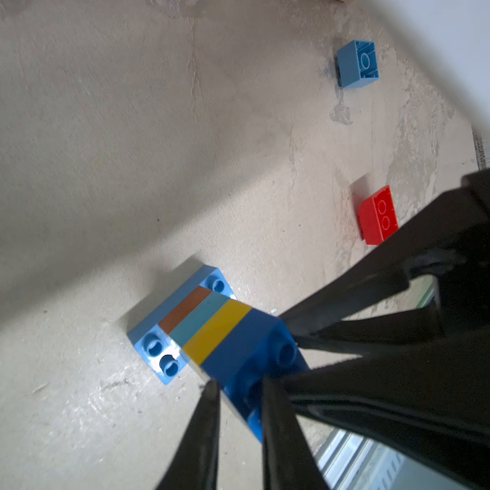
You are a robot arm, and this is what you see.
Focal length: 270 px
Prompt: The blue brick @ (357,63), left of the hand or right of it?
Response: right

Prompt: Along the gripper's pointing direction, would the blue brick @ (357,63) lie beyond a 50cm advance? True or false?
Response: false

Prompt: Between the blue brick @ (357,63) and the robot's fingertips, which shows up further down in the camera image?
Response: the robot's fingertips

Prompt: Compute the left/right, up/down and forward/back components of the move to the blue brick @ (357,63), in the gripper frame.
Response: right: 9.7cm / up: 10.7cm / forward: 21.1cm

